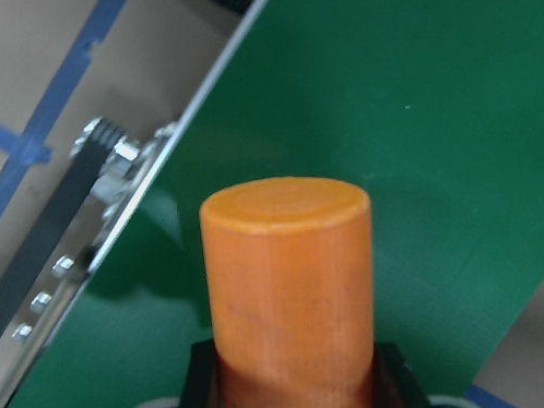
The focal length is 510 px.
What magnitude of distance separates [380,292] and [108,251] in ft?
0.319

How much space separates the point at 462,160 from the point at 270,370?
0.341ft

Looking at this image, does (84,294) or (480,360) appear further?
(480,360)

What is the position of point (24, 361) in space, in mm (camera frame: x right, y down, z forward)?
(-84, 54, 171)

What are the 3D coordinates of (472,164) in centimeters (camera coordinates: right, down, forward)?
(7.2, -1.4, 18.4)

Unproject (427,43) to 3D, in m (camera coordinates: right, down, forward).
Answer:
(0.052, -0.054, 0.171)

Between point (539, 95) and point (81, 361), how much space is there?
18.5 cm

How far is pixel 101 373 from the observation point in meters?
0.173

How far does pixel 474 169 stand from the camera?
0.184 meters

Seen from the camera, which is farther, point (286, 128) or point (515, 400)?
point (515, 400)

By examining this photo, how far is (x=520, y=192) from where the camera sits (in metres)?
0.190

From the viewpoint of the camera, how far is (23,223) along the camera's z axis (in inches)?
9.05

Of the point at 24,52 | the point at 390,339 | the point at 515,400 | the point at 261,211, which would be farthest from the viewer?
the point at 515,400

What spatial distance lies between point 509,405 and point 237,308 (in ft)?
0.821

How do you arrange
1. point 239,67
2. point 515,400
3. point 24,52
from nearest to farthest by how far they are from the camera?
point 239,67 → point 24,52 → point 515,400

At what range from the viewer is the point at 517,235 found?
19.3 cm

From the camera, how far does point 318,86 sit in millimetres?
167

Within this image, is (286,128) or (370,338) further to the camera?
(286,128)

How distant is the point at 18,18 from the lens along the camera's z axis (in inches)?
8.27

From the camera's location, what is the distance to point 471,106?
0.586 ft

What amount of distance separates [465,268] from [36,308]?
0.156 metres

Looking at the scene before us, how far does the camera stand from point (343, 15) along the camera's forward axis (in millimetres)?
163

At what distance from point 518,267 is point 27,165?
0.210m
